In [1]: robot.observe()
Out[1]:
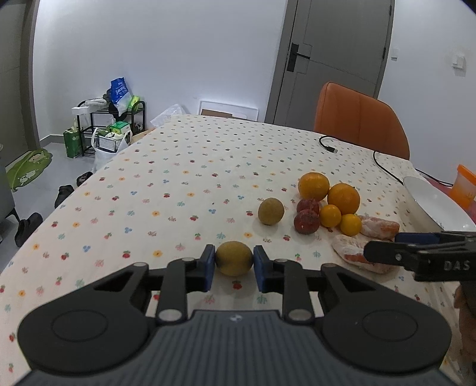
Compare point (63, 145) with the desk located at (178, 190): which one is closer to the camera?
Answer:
The desk located at (178, 190).
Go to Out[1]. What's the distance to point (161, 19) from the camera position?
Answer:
4.1 ft.
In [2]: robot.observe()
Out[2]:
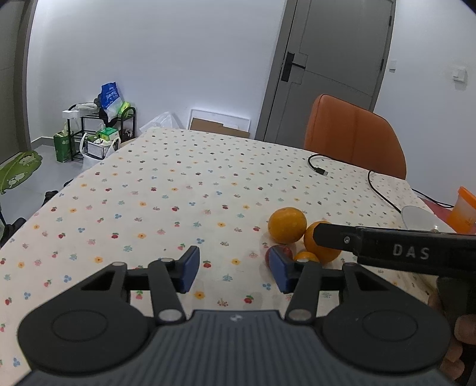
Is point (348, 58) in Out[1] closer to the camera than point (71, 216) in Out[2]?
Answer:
No.
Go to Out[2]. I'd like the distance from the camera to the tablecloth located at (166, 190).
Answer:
0.9 ft.
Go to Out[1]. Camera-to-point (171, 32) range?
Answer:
4.3 ft.
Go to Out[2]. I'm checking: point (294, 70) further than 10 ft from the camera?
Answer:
No.
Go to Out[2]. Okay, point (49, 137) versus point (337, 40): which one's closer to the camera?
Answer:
Point (337, 40).
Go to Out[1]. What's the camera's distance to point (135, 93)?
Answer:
5.3 ft.
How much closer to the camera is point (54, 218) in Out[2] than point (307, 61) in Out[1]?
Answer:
4.0 ft.
